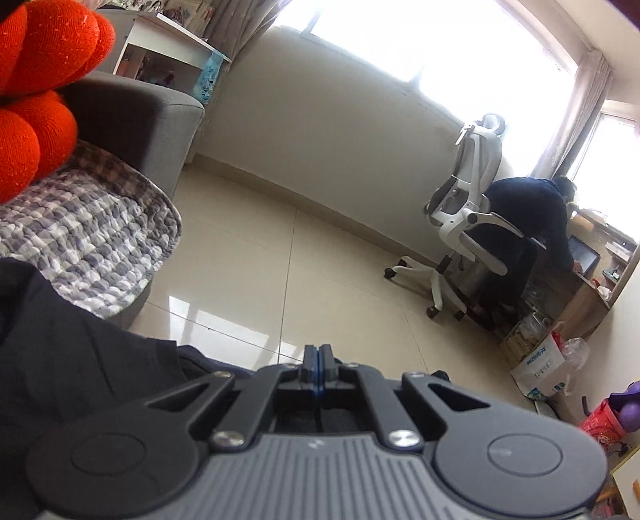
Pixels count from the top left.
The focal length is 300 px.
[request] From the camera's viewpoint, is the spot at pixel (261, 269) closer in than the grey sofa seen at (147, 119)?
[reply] no
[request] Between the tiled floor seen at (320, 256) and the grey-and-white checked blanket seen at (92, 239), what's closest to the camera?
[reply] It's the grey-and-white checked blanket.
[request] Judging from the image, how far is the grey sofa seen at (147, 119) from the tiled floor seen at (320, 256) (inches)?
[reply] It comes to 46.0in.
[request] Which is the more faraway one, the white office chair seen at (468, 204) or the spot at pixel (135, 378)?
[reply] My answer is the white office chair seen at (468, 204).
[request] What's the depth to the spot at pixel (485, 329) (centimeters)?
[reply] It's 176.3cm away.
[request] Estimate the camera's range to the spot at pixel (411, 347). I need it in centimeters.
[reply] About 116.3cm.
